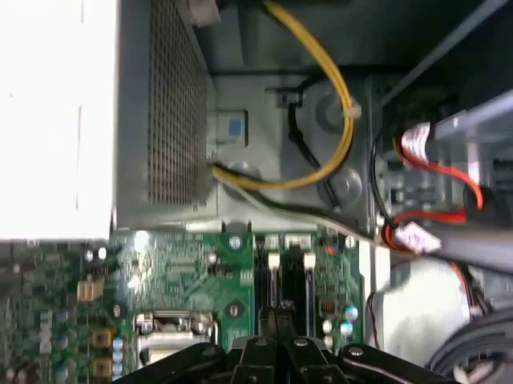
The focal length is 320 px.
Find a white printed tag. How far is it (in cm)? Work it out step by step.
Location: (412, 235)
Edge pixels: (400, 228), (434, 251)
Size in pixels = √((434 - 400)² + (251 - 228)²) = 41 px
Physical size ≈ 1.6 cm
Depth = focal length × physical size / size in pixels = 320 × 1.6 / 41 = 12.5 cm
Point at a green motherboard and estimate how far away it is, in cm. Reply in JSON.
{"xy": [91, 312], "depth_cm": 20.2}
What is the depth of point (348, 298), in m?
0.199
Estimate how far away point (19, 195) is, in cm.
6.4
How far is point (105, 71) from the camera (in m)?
0.064
